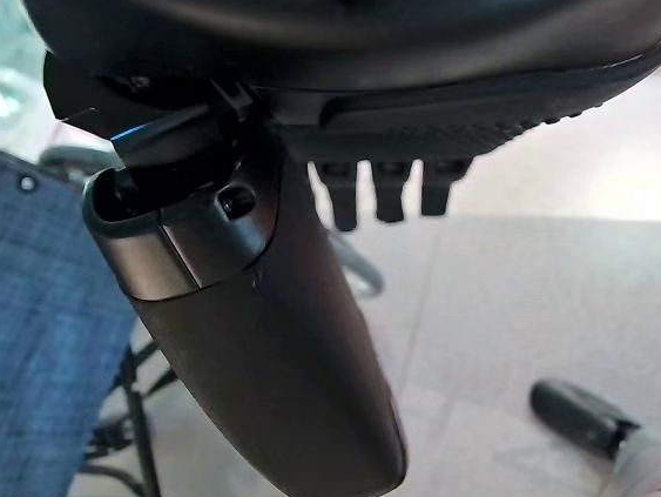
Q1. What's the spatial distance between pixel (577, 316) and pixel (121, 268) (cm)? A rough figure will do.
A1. 62 centimetres

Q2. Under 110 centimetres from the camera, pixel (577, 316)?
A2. Yep

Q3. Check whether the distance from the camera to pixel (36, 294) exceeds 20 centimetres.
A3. Yep

